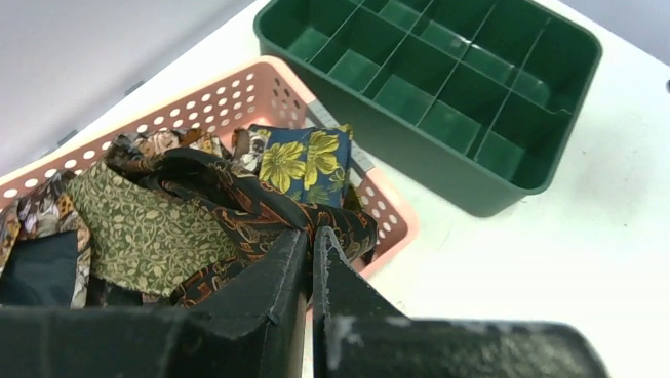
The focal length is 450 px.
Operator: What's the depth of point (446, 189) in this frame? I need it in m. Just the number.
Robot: 0.437
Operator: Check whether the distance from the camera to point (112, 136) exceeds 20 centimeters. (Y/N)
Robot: Y
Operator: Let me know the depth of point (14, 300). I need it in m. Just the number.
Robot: 0.294
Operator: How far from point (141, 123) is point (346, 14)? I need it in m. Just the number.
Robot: 0.253
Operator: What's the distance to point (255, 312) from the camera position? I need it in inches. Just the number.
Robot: 3.0
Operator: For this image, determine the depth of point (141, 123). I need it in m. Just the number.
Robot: 0.353
